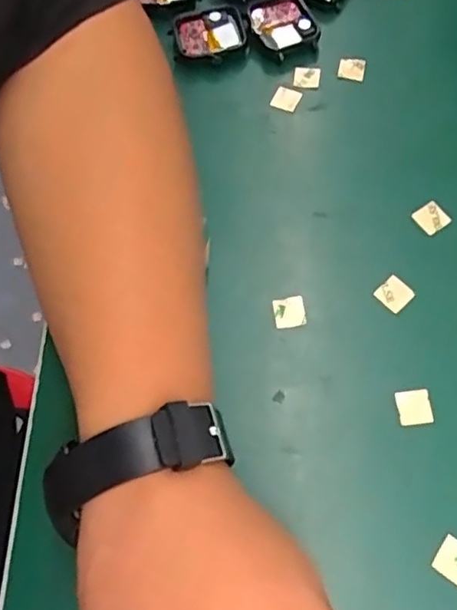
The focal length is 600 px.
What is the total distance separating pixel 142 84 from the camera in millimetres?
266

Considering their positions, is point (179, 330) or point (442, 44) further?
point (442, 44)

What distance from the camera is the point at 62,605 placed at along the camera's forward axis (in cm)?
26.9

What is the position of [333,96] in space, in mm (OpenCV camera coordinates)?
(64, -128, 356)

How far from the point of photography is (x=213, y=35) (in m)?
0.360

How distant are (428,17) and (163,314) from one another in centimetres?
26.2

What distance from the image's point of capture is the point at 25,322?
112.9 cm

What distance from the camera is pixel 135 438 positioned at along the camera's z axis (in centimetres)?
22.4

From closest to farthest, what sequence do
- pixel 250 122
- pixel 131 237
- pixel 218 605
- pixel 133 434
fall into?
pixel 218 605, pixel 133 434, pixel 131 237, pixel 250 122

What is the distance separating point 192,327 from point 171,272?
0.026 metres

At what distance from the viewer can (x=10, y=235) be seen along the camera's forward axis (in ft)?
3.796

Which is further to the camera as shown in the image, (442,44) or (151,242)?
(442,44)

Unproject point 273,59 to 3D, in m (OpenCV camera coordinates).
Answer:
(0.028, -0.151, 0.358)

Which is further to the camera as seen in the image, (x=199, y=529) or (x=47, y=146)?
(x=47, y=146)

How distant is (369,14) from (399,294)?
0.198 metres

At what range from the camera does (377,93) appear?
14.37 inches

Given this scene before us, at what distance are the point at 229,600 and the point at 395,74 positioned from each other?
31.1 cm

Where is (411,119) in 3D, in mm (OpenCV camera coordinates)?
(113, -115, 360)

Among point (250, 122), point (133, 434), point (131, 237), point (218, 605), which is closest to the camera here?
point (218, 605)

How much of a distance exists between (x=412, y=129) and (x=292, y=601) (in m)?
0.274

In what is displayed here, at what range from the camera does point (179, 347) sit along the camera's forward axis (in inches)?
10.44

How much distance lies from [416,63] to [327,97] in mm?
64

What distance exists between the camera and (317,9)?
1.201ft
